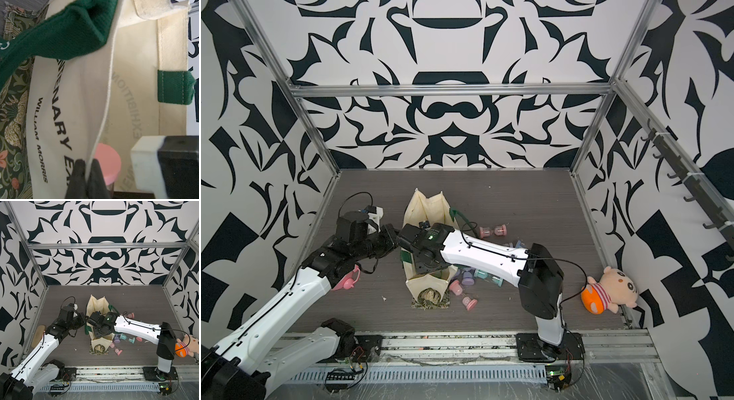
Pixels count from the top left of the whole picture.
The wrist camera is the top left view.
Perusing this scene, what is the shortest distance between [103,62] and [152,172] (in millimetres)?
74

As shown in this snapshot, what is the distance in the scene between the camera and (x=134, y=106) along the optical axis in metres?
0.23

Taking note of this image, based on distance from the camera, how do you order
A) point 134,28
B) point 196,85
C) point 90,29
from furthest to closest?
point 196,85
point 134,28
point 90,29

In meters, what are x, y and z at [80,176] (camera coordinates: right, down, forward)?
(-0.010, 0.034, 0.083)

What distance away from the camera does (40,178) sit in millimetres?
151

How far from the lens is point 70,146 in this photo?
109 mm

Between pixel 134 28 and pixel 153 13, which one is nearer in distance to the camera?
pixel 153 13

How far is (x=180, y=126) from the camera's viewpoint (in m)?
0.22

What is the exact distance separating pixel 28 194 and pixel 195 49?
0.85m

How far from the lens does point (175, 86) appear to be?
21.2 centimetres

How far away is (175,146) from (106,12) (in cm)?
9.0

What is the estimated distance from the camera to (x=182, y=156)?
4.47 inches

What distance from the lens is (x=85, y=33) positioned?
8.0cm

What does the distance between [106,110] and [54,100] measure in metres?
0.06

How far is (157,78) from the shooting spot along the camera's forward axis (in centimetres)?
22.2

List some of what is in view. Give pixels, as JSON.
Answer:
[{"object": "pink hourglass", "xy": [108, 164]}]

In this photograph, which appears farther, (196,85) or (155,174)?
(196,85)

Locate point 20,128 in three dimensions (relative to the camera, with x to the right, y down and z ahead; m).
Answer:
(-0.118, 0.040, 0.238)
